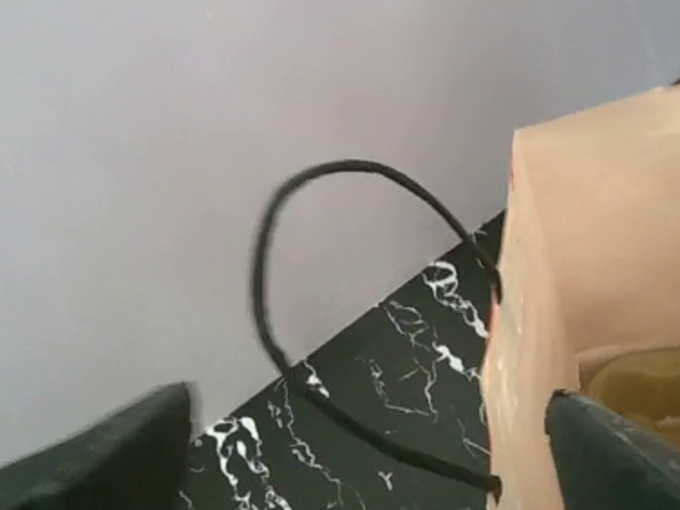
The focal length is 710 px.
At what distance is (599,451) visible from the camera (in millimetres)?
116

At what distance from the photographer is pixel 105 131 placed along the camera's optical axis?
0.387 metres

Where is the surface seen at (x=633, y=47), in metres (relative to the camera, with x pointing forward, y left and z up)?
(0.555, -0.231, 0.163)

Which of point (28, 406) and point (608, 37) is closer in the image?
point (28, 406)

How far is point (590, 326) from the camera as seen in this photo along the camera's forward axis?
0.410 metres

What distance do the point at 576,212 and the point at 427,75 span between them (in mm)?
182

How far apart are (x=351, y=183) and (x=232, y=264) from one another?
10.0 cm

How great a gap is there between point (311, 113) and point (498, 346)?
0.797ft

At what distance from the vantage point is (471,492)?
470 millimetres

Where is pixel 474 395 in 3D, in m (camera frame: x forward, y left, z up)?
(0.510, -0.100, -0.104)

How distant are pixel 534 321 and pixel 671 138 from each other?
0.095 meters

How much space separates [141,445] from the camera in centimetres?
11.9

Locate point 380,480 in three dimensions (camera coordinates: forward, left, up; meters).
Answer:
(0.500, -0.030, -0.163)

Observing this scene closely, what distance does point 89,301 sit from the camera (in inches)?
17.56

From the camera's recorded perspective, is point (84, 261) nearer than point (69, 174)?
No

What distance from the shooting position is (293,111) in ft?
1.435

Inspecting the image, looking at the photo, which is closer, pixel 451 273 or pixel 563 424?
pixel 563 424

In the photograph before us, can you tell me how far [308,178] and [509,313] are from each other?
24.0cm

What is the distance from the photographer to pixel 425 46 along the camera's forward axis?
0.457 m

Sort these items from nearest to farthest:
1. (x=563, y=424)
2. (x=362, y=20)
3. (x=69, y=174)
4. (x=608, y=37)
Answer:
(x=563, y=424) → (x=69, y=174) → (x=362, y=20) → (x=608, y=37)

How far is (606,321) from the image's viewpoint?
0.404 meters

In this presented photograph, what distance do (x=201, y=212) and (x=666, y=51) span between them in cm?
40.3

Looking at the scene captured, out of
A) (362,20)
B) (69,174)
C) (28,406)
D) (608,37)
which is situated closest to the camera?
(69,174)
